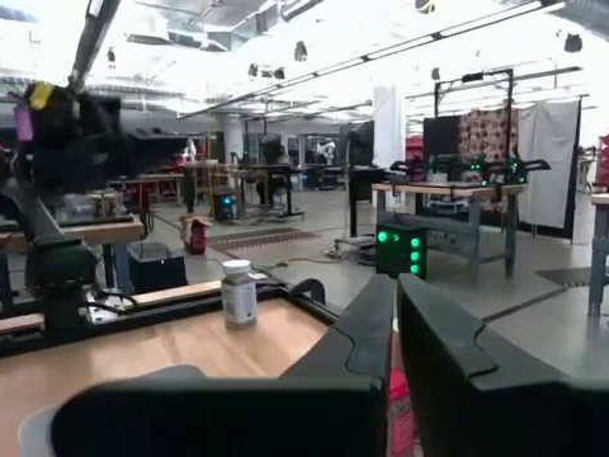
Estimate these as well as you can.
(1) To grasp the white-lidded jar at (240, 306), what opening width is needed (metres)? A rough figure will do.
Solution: I'd put it at 0.05m.
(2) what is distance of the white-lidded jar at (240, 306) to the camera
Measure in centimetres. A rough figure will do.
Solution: The depth is 70cm.
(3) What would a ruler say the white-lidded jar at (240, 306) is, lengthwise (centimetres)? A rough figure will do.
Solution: That's around 12cm.
